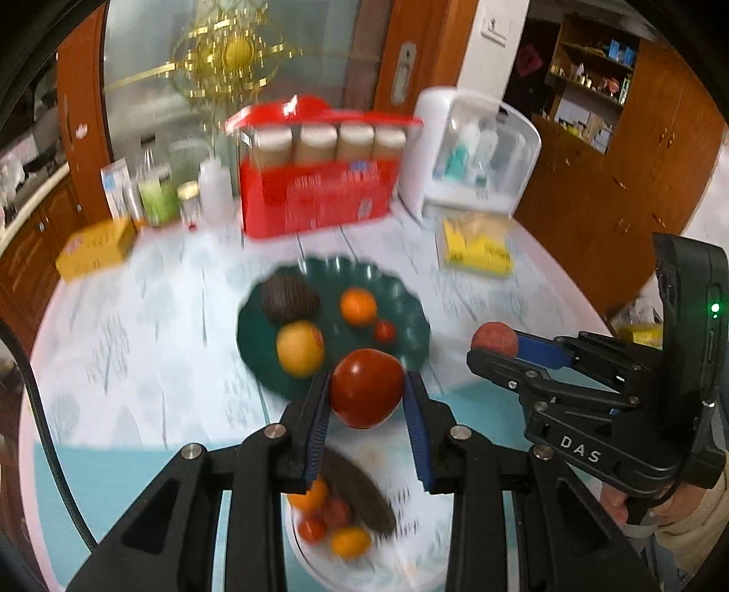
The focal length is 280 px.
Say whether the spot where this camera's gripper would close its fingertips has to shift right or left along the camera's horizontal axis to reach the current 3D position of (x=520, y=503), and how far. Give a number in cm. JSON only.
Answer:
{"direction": "right", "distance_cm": 4.2}

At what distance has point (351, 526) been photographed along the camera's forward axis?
0.648ft

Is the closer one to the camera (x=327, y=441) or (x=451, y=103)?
(x=327, y=441)

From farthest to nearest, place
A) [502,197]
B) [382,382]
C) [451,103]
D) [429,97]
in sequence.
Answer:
[502,197] → [429,97] → [451,103] → [382,382]

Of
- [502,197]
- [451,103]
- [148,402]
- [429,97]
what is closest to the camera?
[148,402]

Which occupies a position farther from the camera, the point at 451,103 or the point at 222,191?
the point at 222,191

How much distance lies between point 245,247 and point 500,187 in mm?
511

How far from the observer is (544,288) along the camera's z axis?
0.50 m

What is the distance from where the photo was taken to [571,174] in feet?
4.49

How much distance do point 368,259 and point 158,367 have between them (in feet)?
1.17

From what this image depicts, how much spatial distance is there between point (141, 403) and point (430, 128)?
0.60m

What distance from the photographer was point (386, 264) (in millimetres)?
460

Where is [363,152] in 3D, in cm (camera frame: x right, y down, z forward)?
(0.1, -24.8, 39.7)

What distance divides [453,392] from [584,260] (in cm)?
192.0

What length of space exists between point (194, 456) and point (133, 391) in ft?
0.99

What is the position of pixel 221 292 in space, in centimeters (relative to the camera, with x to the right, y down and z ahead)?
(-20.4, -2.3, 36.8)

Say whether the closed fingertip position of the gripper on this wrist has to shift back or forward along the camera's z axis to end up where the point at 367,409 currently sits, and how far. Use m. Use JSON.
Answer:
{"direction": "back", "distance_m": 0.023}

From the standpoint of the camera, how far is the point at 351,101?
49.6 cm

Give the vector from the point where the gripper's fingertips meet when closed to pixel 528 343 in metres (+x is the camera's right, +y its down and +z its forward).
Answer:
(0.115, -0.011, 0.038)

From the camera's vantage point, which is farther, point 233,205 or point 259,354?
point 233,205

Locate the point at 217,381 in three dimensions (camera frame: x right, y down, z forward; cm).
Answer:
(-16.7, 8.4, 28.5)

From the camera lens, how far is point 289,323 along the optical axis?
320 millimetres

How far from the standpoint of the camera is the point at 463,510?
1.94 inches

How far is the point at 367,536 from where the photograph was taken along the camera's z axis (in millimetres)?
190

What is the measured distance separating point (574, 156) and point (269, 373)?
7.061 feet

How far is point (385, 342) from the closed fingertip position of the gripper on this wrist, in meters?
0.21

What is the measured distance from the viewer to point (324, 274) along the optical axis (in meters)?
0.40
